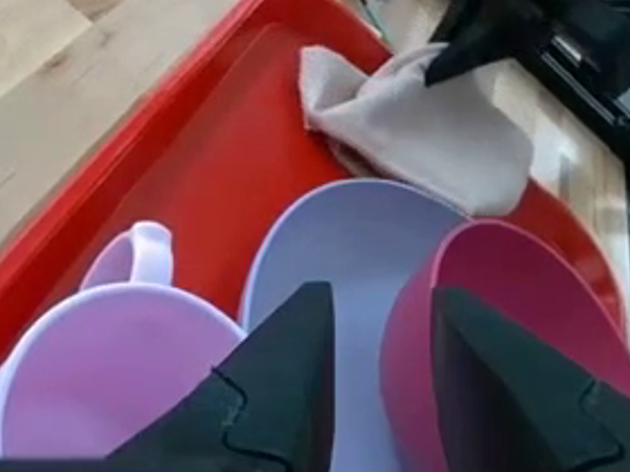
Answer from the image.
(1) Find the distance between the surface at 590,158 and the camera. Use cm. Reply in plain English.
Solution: From the viewpoint of this photo, the surface at 590,158 is 72.6 cm away.
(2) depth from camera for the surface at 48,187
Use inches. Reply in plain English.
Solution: The surface at 48,187 appears at a camera distance of 12.6 in.
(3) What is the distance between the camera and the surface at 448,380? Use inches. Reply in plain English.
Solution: The surface at 448,380 is at a depth of 3.9 in.
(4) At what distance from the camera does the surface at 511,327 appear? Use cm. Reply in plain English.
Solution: In this image, the depth of the surface at 511,327 is roughly 8.9 cm.
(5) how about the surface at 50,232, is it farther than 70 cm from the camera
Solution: No
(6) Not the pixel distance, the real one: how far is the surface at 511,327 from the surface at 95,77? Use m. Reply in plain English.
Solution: A straight line from the surface at 511,327 to the surface at 95,77 would be 0.326 m long.
